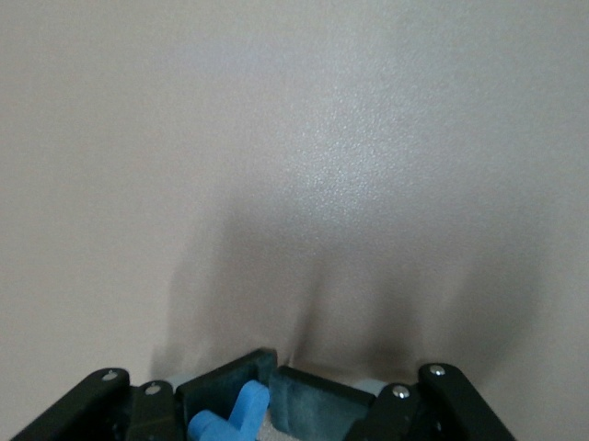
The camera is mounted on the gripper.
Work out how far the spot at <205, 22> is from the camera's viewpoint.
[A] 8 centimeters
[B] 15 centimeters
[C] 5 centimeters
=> B
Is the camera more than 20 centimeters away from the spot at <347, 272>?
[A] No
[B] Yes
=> A
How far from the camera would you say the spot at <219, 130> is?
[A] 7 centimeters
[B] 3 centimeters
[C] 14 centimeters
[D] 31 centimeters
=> C
